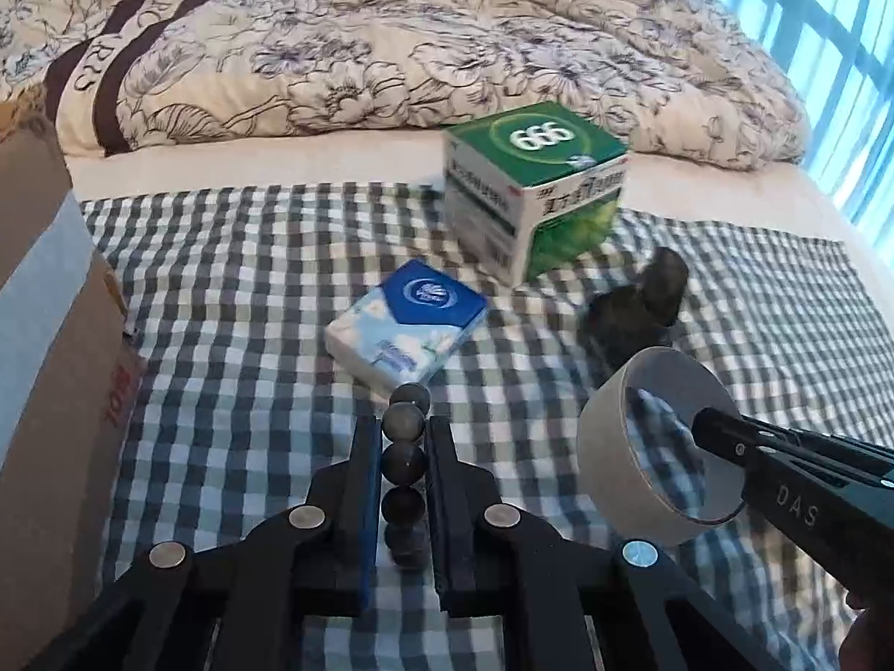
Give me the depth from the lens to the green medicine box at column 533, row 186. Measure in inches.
about 8.3 inches

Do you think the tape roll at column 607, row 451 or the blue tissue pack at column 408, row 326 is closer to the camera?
the tape roll

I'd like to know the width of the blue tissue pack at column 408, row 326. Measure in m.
about 0.053 metres

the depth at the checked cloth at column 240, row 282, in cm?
about 25.3 centimetres

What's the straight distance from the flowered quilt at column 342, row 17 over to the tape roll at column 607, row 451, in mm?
about 509 millimetres

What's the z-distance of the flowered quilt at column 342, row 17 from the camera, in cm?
about 43.9 centimetres

